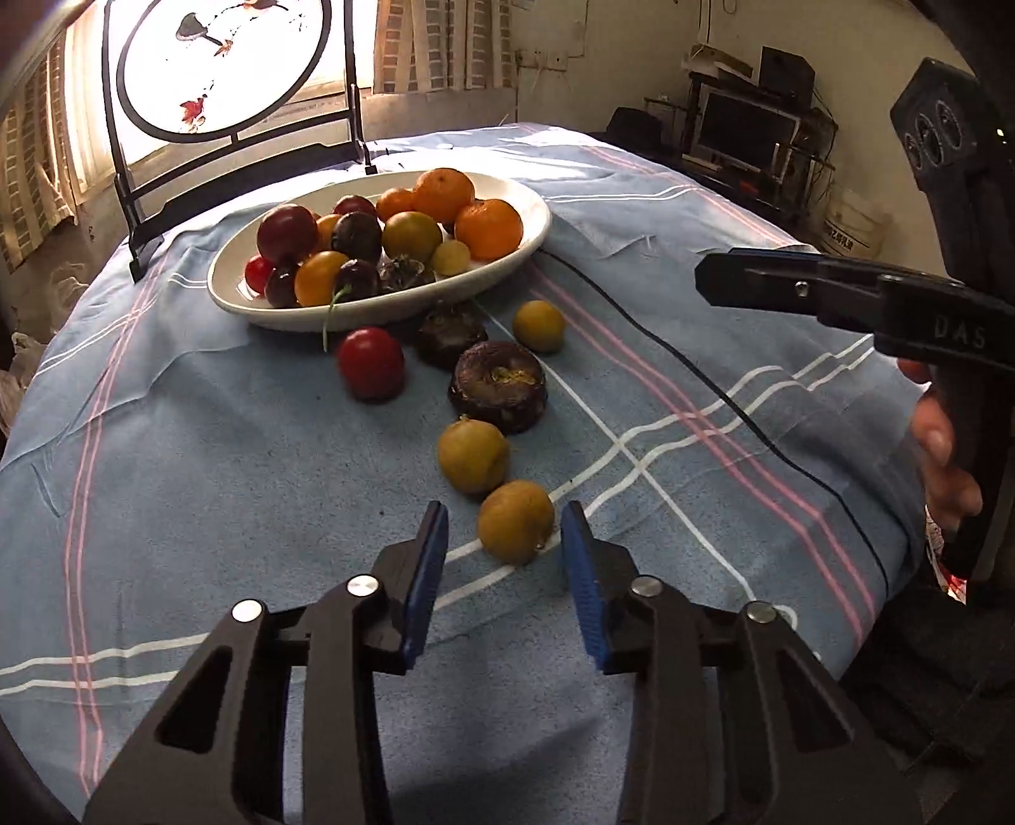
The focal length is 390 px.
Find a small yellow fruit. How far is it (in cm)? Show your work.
Pixel: (516, 530)
Endpoints: (488, 553), (544, 489)
Size in the image = sqrt((544 - 488)^2 + (553 - 489)^2) = 85 px
Physical size ≈ 2.7 cm
Depth = focal length * physical size / size in the image = 390 * 2.7 / 85 = 12.4 cm
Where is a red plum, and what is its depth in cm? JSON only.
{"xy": [370, 363], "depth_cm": 15.8}
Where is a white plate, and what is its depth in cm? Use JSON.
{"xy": [533, 235], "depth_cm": 22.3}
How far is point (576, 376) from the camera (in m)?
0.183
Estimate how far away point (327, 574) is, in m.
0.119
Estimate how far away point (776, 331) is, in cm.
21.3
